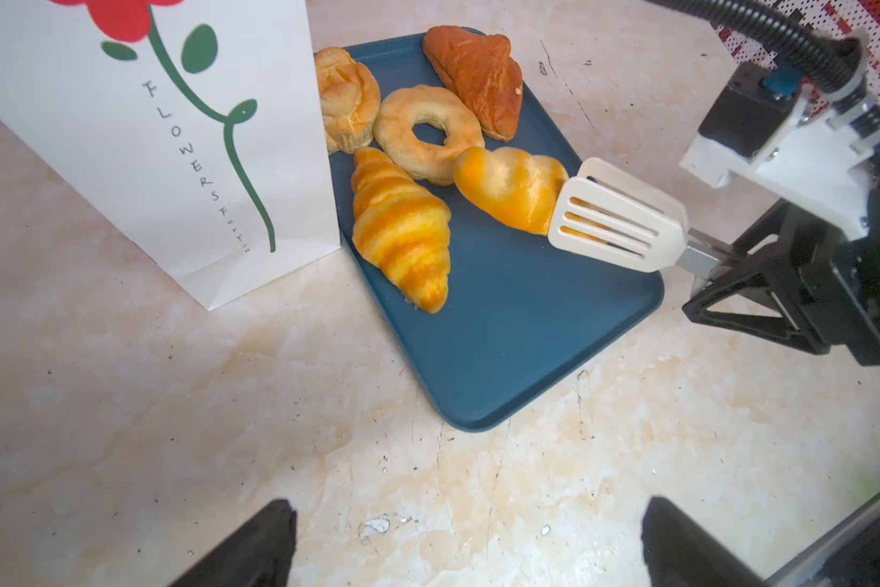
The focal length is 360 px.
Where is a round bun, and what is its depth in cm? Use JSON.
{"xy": [348, 98], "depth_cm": 30.6}
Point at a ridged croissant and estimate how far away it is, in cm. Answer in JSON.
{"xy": [400, 231], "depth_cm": 27.7}
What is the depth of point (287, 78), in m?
0.17
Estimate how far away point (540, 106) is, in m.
0.42
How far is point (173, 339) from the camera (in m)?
0.26
